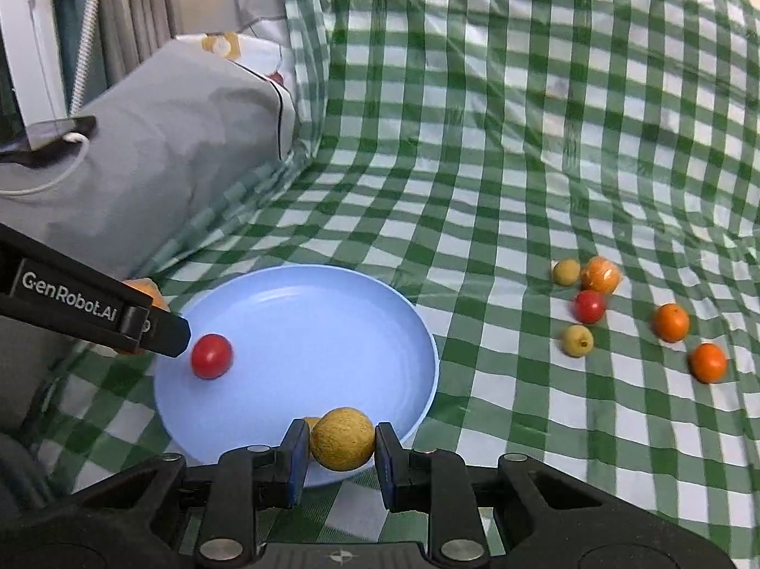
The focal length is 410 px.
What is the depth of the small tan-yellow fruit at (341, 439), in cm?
14.1
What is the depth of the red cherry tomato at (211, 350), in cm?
29.4
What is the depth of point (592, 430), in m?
0.248
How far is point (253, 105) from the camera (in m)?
0.442
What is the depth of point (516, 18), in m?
0.398
